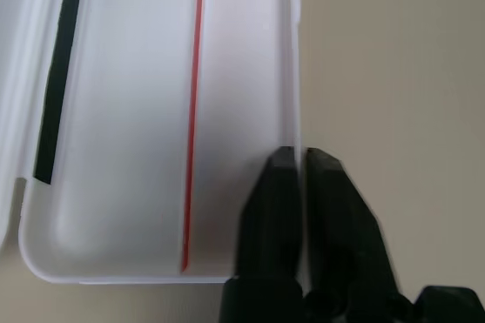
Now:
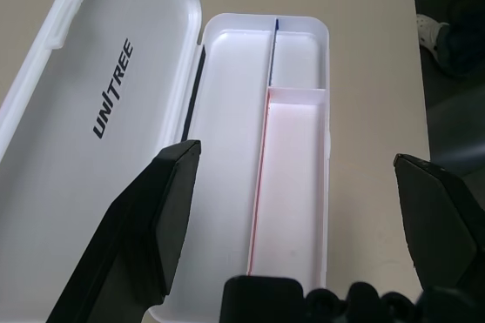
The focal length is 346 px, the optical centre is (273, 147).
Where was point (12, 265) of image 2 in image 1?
out of view
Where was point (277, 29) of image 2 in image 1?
out of view
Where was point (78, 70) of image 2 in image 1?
out of view
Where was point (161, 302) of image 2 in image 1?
on the gripper
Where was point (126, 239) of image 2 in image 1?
on the gripper
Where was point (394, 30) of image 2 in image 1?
out of view
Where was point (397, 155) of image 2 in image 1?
on the gripper
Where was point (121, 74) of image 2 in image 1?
out of view
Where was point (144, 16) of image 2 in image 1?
out of view
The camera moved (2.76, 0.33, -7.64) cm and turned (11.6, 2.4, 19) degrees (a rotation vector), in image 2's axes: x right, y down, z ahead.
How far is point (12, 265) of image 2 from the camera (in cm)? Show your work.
Match in image 1: out of view, so can't triangulate
Estimated depth: about 11.0 cm
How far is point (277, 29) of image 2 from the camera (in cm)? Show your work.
Match in image 1: out of view, so can't triangulate
Estimated depth: about 24.7 cm
